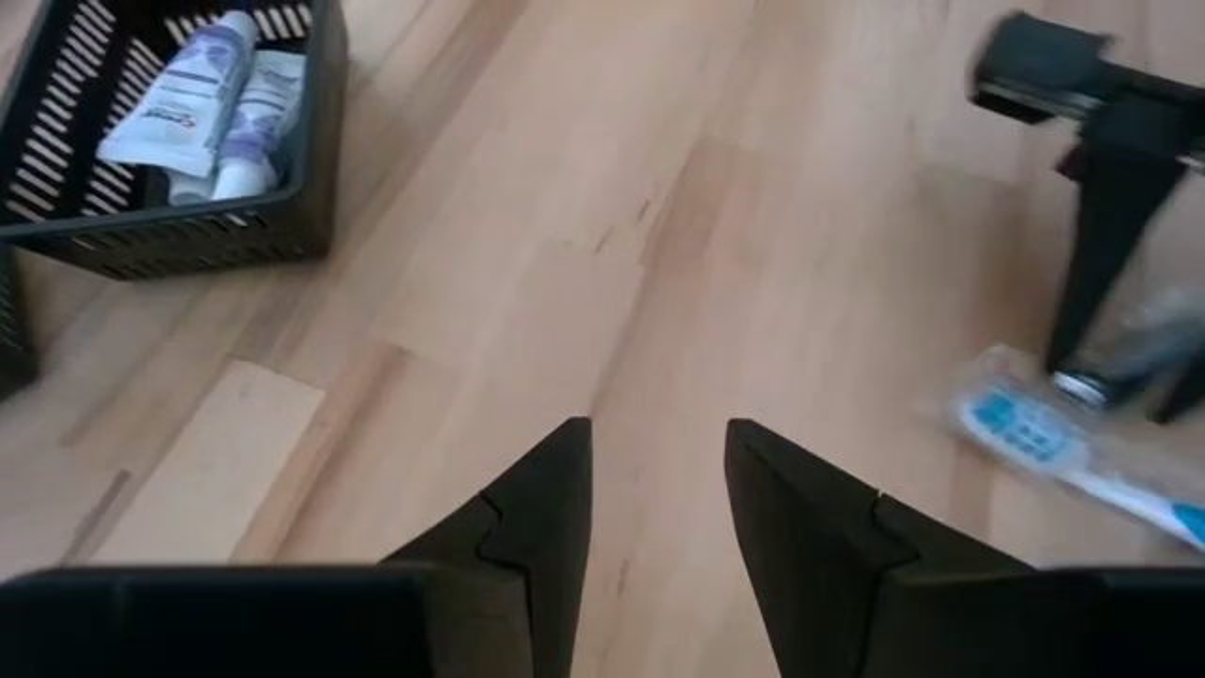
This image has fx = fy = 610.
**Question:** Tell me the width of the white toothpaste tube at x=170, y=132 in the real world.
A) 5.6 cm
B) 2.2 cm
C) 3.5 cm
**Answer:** C

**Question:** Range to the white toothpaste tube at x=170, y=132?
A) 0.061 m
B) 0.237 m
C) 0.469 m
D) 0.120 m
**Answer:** B

